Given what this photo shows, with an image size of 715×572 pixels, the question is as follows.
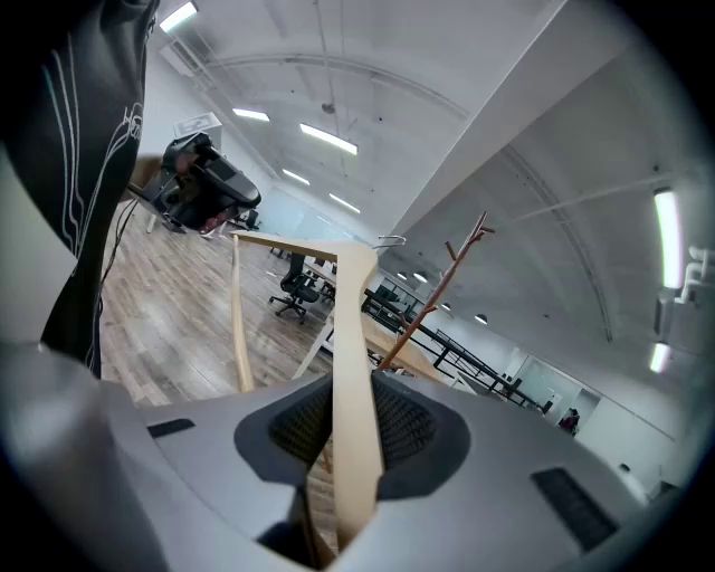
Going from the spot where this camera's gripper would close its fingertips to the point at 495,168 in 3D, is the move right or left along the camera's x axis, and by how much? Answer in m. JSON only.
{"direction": "right", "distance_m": 1.866}

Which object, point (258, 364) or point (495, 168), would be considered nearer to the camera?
point (258, 364)

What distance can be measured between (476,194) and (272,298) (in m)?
3.718

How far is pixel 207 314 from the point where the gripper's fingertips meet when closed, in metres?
1.917

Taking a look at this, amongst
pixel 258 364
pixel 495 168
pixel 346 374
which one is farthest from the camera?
pixel 495 168

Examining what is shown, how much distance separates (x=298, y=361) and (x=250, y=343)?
0.520 metres

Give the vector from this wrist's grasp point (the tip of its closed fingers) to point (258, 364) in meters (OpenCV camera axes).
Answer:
(-0.850, 0.611, 1.159)

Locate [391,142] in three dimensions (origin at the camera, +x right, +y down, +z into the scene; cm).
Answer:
(61.6, -265.4, 248.2)

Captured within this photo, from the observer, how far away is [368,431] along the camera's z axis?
0.076m

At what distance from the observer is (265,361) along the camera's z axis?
1.355 meters

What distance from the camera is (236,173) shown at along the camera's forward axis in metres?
0.194

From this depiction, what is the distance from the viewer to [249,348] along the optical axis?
137.5 centimetres

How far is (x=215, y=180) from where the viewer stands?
171mm

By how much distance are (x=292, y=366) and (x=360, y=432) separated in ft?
5.626

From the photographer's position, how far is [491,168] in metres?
1.660

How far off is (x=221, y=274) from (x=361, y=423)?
2.940 metres

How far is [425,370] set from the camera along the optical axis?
130.1 cm

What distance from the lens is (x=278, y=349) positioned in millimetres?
1632

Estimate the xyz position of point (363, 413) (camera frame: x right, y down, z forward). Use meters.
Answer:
(0.003, 0.072, 0.084)

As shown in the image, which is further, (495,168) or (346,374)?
(495,168)

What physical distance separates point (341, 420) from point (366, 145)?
4128mm

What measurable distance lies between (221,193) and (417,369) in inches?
57.78

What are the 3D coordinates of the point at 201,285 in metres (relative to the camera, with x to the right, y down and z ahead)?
(-1.882, -0.032, 1.609)

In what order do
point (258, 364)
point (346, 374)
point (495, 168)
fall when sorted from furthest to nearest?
1. point (495, 168)
2. point (258, 364)
3. point (346, 374)

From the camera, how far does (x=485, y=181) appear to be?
6.297ft
